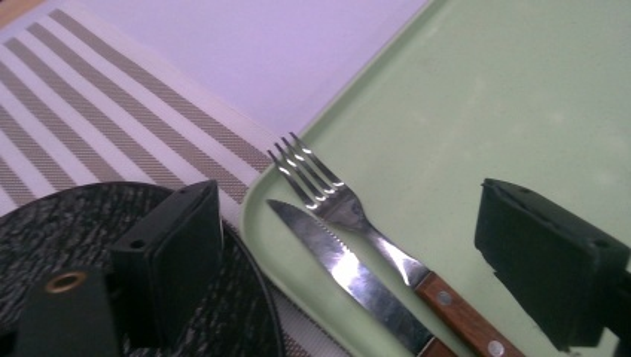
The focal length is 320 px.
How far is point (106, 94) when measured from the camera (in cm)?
24.5

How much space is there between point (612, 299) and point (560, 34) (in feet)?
0.750

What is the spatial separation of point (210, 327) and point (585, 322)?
13.8 centimetres

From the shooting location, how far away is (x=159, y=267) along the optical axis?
2.55 inches

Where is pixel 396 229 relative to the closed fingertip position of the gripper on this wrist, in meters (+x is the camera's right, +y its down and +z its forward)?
(0.033, 0.020, 0.057)

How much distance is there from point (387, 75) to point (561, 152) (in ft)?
0.368

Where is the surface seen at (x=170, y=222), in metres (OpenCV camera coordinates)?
(-0.033, 0.010, 0.073)

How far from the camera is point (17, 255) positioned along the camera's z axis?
6.76 inches

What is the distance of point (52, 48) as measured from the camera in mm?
277

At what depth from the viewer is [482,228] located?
0.305ft

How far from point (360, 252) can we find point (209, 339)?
0.272 feet

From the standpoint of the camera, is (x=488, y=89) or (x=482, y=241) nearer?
(x=482, y=241)

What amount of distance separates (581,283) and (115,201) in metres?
0.199

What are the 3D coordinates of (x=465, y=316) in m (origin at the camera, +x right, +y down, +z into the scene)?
(0.064, 0.059, 0.138)

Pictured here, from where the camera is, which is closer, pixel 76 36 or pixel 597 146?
pixel 597 146

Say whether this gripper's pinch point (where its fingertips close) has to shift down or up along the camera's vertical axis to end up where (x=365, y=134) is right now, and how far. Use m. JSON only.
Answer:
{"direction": "up", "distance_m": 0.035}

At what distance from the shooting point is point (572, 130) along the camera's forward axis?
0.186m

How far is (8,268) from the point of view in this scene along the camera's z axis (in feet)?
0.556

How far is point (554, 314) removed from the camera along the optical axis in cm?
6.9

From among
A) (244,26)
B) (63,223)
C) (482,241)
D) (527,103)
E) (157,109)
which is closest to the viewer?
(482,241)

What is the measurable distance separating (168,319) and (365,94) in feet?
0.586

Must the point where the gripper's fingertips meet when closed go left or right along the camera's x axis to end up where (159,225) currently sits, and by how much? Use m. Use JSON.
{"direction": "left", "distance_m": 0.045}

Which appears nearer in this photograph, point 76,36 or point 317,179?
point 317,179

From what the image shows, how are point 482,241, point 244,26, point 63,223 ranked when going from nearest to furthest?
point 482,241 → point 63,223 → point 244,26

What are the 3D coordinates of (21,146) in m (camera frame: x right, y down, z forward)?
(-0.211, -0.023, 0.229)

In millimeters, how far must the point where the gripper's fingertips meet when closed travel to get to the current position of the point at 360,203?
67

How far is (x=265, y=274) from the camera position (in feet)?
0.513
